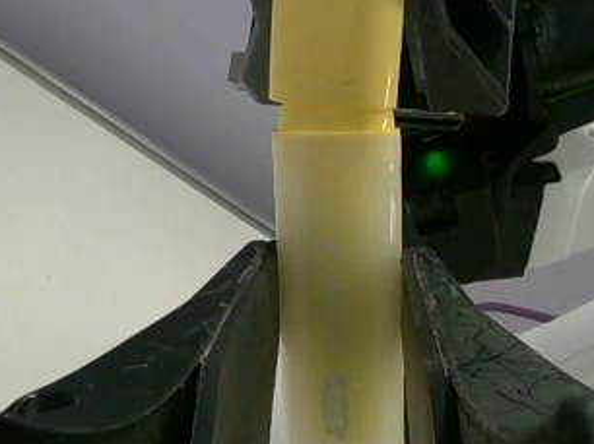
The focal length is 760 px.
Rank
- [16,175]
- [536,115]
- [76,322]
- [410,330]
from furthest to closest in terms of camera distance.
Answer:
[16,175], [76,322], [536,115], [410,330]

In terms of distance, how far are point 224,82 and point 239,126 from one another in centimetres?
4.8

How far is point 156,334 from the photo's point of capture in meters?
0.101

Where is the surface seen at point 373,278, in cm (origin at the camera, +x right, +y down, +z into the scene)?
(1.5, 1.0, 14.3)

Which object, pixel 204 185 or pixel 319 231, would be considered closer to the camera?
pixel 319 231

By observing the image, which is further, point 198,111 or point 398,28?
point 198,111

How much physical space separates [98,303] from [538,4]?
0.403 metres

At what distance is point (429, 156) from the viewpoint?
315 millimetres

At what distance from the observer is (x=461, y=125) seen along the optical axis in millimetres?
308

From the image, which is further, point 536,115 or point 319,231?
point 536,115

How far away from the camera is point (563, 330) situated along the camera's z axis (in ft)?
1.502

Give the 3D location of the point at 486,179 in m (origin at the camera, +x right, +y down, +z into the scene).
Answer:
(0.079, -0.018, 0.310)

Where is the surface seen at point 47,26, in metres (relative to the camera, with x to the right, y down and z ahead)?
(-0.244, -0.194, 0.762)

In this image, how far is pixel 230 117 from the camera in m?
0.763

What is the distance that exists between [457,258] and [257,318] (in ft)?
0.708

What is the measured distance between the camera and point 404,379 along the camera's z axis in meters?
0.146

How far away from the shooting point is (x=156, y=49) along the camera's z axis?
747mm

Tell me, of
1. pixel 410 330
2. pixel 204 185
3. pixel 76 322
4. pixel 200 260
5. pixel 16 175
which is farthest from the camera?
pixel 204 185

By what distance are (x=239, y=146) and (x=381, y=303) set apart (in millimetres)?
643

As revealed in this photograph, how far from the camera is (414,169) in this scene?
1.040 ft

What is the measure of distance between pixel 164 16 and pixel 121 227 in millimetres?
220

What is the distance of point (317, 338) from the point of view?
0.482 ft

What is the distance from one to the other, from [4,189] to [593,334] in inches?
17.29
